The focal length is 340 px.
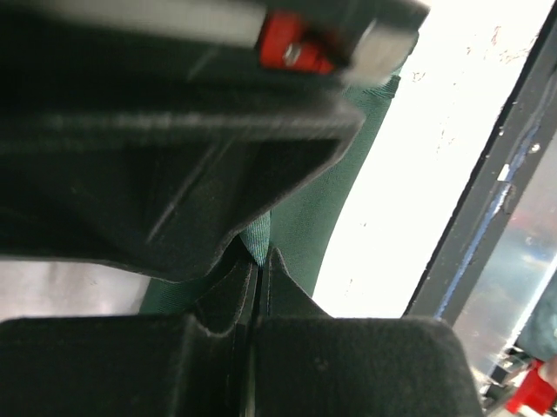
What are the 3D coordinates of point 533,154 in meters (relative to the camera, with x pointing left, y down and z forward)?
(-0.255, -0.059, 0.339)

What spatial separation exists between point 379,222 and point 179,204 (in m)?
0.166

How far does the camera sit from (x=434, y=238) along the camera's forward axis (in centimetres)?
27.5

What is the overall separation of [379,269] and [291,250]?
112 mm

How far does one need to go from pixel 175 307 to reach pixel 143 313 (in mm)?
15

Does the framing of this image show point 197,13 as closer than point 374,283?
Yes

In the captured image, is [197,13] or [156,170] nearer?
[197,13]

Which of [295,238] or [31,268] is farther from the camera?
[295,238]

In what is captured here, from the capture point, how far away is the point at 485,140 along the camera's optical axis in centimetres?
26.5

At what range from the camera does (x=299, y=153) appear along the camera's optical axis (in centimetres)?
6.2

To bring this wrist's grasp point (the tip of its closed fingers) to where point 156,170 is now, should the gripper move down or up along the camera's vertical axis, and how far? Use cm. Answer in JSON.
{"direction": "up", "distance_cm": 2.6}

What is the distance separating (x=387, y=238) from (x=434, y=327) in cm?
20.3

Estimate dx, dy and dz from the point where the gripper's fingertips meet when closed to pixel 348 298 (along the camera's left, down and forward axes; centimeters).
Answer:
(-5.1, 3.8, 7.6)

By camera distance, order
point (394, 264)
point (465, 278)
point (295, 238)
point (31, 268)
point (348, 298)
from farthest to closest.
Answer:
point (465, 278) → point (394, 264) → point (348, 298) → point (295, 238) → point (31, 268)

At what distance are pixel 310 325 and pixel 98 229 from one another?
5.2cm

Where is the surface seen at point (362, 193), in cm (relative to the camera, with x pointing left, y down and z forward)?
(-4.6, -1.1, 19.1)

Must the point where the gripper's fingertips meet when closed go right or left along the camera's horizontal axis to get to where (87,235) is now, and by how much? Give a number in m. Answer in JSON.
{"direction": "left", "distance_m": 0.031}

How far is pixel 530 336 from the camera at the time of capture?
0.838 meters

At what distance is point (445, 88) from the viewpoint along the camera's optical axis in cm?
20.3

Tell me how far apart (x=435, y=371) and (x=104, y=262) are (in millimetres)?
67

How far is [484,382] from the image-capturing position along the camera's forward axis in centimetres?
67.6

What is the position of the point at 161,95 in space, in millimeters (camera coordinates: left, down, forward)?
(13, -13, 37)

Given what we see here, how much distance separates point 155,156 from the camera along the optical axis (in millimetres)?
60

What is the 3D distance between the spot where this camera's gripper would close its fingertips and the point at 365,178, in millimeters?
76

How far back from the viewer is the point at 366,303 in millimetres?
245

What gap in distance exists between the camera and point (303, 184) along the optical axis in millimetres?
68

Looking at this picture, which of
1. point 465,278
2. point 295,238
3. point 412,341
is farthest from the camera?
point 465,278
